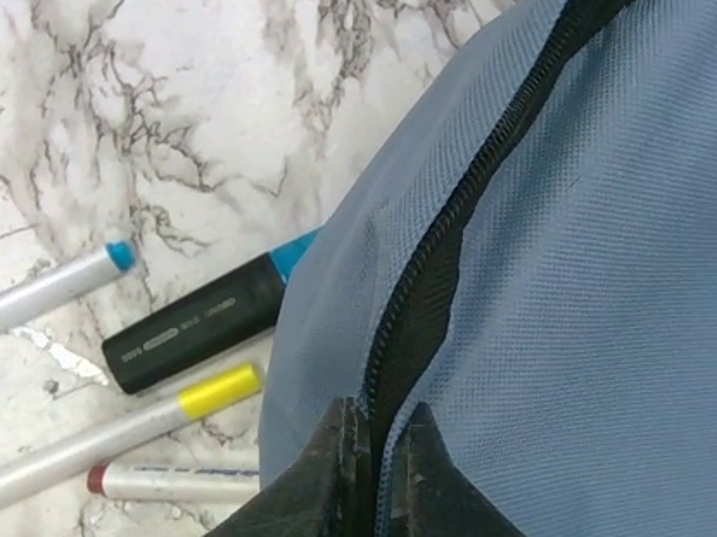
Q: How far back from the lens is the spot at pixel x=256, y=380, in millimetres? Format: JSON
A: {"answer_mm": 288}
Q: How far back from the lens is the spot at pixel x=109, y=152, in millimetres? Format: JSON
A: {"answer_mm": 322}
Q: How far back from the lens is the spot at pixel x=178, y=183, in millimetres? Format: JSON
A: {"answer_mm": 319}
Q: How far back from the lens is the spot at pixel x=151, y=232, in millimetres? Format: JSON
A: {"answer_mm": 314}
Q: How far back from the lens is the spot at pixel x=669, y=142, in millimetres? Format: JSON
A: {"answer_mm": 182}
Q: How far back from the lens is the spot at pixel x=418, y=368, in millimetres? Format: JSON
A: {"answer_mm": 146}
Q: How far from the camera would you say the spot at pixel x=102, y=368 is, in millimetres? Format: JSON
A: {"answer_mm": 301}
